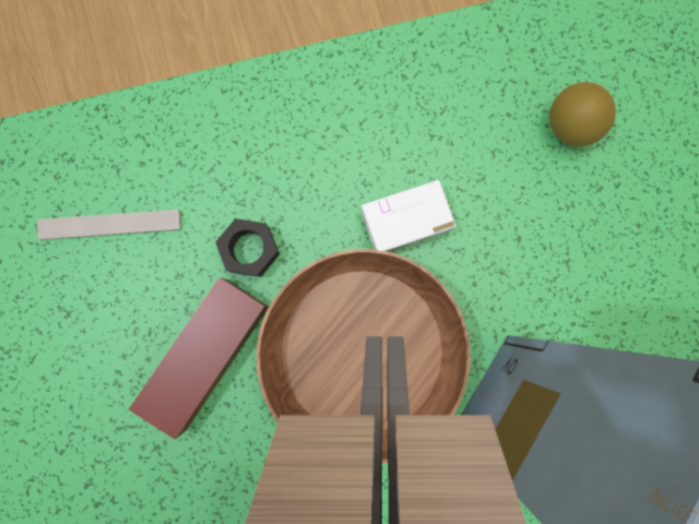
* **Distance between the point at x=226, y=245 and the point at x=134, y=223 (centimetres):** 6.2
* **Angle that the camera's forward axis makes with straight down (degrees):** 6
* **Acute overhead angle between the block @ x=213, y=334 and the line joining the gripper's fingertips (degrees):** 57
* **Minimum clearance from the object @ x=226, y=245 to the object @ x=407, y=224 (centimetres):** 5.7
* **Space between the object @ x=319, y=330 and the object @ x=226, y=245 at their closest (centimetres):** 2.1
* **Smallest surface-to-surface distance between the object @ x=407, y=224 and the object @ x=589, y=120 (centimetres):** 8.2
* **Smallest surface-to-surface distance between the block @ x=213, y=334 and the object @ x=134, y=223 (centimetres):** 4.2
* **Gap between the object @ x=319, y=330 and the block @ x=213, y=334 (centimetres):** 0.6
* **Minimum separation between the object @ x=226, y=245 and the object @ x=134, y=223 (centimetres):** 2.7
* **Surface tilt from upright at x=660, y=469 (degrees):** 0
